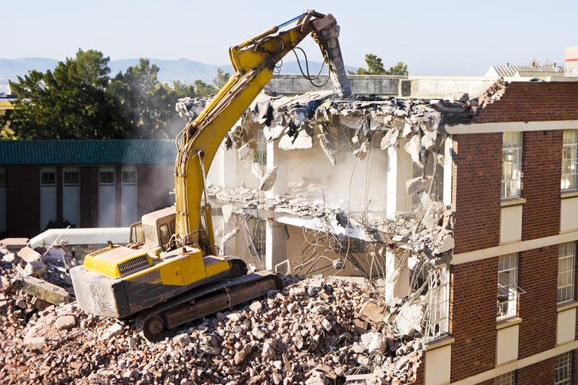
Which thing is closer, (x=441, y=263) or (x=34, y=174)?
(x=441, y=263)

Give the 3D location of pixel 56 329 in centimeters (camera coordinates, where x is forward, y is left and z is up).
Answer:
(1673, 510, -302)

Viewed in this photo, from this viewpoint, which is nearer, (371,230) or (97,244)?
(371,230)

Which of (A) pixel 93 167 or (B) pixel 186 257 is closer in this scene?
(B) pixel 186 257

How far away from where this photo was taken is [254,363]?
15.1 metres

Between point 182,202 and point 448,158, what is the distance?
5645mm

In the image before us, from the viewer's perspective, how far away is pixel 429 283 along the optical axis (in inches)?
621

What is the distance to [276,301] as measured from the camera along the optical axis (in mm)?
16484

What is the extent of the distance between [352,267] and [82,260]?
9198 millimetres

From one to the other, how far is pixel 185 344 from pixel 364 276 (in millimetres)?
6286

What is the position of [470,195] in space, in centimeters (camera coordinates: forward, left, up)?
(1561, -372, -7)

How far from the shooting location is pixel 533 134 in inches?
657

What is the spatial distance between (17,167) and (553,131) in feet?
87.6

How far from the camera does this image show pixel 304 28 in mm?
18125

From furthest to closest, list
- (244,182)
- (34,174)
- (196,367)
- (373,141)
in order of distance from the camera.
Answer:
(34,174) → (244,182) → (373,141) → (196,367)

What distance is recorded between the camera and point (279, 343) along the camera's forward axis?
608 inches

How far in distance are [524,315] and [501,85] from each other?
17.2ft

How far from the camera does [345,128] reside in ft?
61.9

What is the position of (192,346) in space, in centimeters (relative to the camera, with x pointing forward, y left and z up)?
(1491, 189, -302)

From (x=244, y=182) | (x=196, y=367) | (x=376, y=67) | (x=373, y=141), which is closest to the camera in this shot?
(x=196, y=367)

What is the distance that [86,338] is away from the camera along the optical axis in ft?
52.8

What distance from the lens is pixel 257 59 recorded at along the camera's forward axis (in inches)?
693

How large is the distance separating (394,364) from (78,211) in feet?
84.8
